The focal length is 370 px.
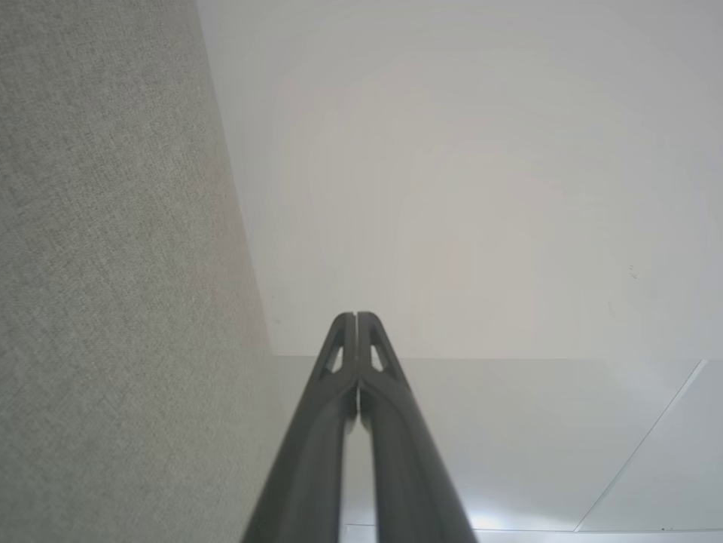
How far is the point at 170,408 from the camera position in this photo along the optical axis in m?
0.237

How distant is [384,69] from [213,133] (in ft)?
0.932

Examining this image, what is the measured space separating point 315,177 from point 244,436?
38.4 cm

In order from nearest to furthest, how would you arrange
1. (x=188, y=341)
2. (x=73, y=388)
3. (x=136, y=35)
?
(x=73, y=388)
(x=136, y=35)
(x=188, y=341)

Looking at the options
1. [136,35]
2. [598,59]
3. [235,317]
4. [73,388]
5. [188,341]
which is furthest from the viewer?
[598,59]

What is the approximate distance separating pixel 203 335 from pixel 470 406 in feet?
2.499

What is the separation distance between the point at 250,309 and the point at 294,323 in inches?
15.26

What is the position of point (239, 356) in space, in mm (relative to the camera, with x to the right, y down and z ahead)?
(-119, 82, 360)

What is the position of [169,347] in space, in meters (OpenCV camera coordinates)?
(-0.122, 0.048, 0.234)

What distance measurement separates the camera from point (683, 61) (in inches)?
16.63

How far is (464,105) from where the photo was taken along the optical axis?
0.500 meters

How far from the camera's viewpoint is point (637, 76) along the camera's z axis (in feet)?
1.441

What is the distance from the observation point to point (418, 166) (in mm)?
564

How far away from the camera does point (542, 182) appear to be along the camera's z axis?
0.547 m

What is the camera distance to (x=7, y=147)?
127mm

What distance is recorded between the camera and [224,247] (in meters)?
0.325

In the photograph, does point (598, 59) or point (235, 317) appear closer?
point (235, 317)

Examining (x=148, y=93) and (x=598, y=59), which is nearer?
(x=148, y=93)

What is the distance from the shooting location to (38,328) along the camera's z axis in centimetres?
14.2

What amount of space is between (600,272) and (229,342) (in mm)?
616

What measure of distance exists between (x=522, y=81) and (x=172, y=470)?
0.549 m

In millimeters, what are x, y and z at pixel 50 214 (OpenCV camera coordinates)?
(-127, -23, 146)

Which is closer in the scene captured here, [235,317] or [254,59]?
[235,317]
